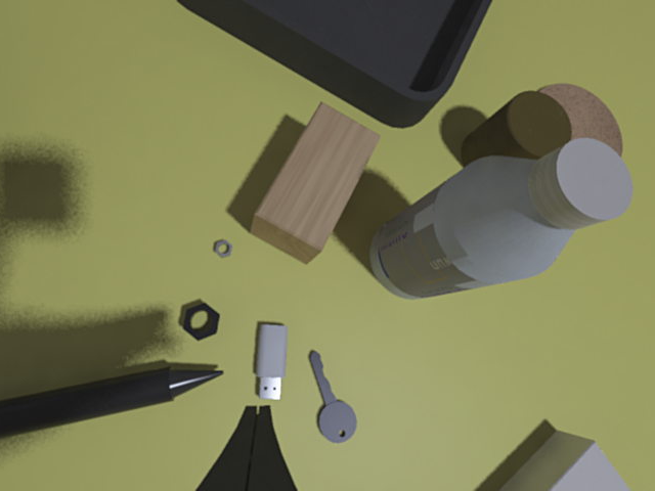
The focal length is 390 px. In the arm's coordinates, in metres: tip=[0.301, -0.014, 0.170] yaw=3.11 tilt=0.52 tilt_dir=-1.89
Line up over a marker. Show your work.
Marker: at (68, 405)
Going straight down, the gripper lands at: (242, 376)
Error right in the picture ~ -0.088 m
Error up in the picture ~ -0.010 m
Picture right, in the arm's axes = (cos(yaw), sin(yaw)) = (cos(3.11), sin(3.11)) = (-1.000, 0.032)
Picture up, in the arm's axes = (-sin(yaw), cos(yaw)) = (-0.032, -1.000)
Move = error right * picture right + error up * picture up = -0.088 * (-1.000, 0.032) + (-0.010) * (-0.032, -1.000) = (0.088, 0.007) m
Target = tip + move = (0.301, -0.014) + (0.088, 0.007) = (0.389, -0.007) m
Length of the move = sqrt(0.088**2 + 0.007**2) = 0.088 m
Lined up to begin with (within 0.02 m)? 0.088 >= 0.02, so no
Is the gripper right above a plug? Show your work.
Plug: at (271, 359)
Going straight down, the gripper lands at: (242, 376)
Error right in the picture ~ 0.016 m
Error up in the picture ~ 0.010 m
Picture right, in the arm's axes = (cos(yaw), sin(yaw)) = (cos(3.11), sin(3.11)) = (-1.000, 0.032)
Picture up, in the arm's axes = (-sin(yaw), cos(yaw)) = (-0.032, -1.000)
Move = error right * picture right + error up * picture up = 0.016 * (-1.000, 0.032) + 0.010 * (-0.032, -1.000) = (-0.016, -0.009) m
Target = tip + move = (0.301, -0.014) + (-0.016, -0.009) = (0.285, -0.023) m
Length of the move = sqrt((-0.016)**2 + (-0.009)**2) = 0.018 m
Lined up (within 0.02 m)? 0.018 < 0.02, so yes
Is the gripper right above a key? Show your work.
Key: at (333, 408)
Going straight down, the gripper lands at: (242, 376)
Error right in the picture ~ 0.054 m
Error up in the picture ~ -0.019 m
Picture right, in the arm's axes = (cos(yaw), sin(yaw)) = (cos(3.11), sin(3.11)) = (-1.000, 0.032)
Picture up, in the arm's axes = (-sin(yaw), cos(yaw)) = (-0.032, -1.000)
Move = error right * picture right + error up * picture up = 0.054 * (-1.000, 0.032) + (-0.019) * (-0.032, -1.000) = (-0.053, 0.021) m
Target = tip + move = (0.301, -0.014) + (-0.053, 0.021) = (0.248, 0.007) m
Length of the move = sqrt((-0.053)**2 + 0.021**2) = 0.057 m
Lined up (within 0.02 m)? 0.057 >= 0.02, so no
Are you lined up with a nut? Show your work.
Nut: at (190, 315)
Going straight down, the gripper lands at: (242, 376)
Error right in the picture ~ -0.031 m
Error up in the picture ~ 0.035 m
Picture right, in the arm's axes = (cos(yaw), sin(yaw)) = (cos(3.11), sin(3.11)) = (-1.000, 0.032)
Picture up, in the arm's axes = (-sin(yaw), cos(yaw)) = (-0.032, -1.000)
Move = error right * picture right + error up * picture up = -0.031 * (-1.000, 0.032) + 0.035 * (-0.032, -1.000) = (0.030, -0.036) m
Target = tip + move = (0.301, -0.014) + (0.030, -0.036) = (0.331, -0.050) m
Length of the move = sqrt(0.030**2 + (-0.036)**2) = 0.047 m
Lined up (within 0.02 m)? 0.047 >= 0.02, so no
